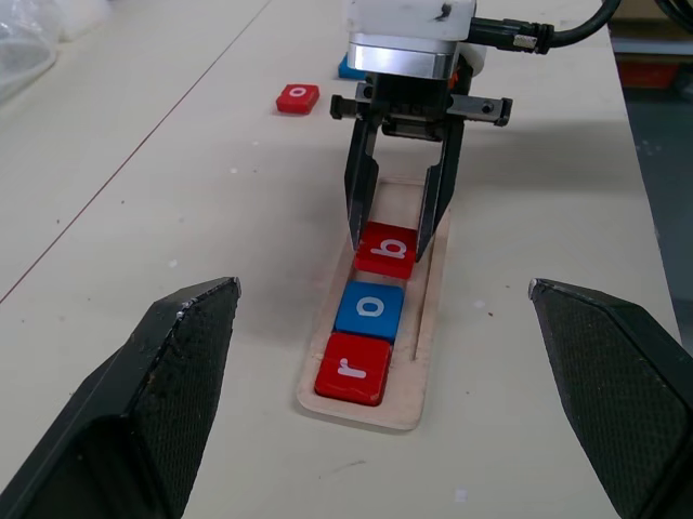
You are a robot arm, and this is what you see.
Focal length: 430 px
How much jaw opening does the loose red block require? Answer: 34 millimetres
